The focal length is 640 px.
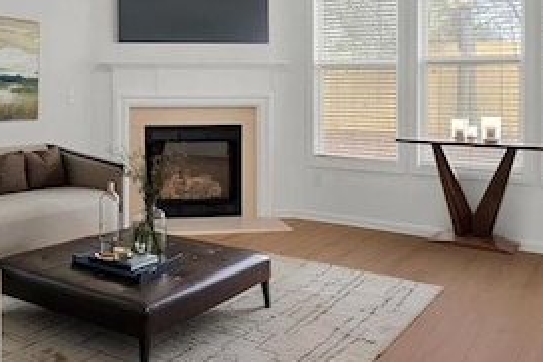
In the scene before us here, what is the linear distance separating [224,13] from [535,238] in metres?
3.18

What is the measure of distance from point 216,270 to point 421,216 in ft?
9.27

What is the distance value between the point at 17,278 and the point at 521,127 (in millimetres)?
3924

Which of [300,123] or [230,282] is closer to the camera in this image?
[230,282]

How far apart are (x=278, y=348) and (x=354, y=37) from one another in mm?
3430

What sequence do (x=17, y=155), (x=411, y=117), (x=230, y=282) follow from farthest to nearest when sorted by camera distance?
(x=411, y=117), (x=17, y=155), (x=230, y=282)

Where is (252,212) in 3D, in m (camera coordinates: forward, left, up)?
(6.17, 0.20, -0.28)

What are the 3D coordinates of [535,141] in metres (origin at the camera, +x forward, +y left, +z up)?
(5.21, -1.98, 0.33)

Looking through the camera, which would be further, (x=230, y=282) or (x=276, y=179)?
(x=276, y=179)

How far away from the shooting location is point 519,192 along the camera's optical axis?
17.5ft

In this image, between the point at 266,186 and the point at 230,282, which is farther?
the point at 266,186

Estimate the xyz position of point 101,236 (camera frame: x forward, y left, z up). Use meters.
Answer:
(3.88, 1.04, -0.33)

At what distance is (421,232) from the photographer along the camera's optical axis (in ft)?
18.8

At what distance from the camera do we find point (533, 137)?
17.1 feet

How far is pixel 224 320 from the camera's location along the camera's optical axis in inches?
142

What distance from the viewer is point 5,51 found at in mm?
4843

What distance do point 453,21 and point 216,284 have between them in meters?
3.36

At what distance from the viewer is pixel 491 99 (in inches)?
212

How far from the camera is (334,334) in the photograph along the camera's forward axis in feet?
11.5

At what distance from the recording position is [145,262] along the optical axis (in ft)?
10.7

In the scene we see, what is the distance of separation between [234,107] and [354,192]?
1.34m

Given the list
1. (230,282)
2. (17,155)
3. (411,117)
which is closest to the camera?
(230,282)

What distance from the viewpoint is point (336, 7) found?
19.4 feet
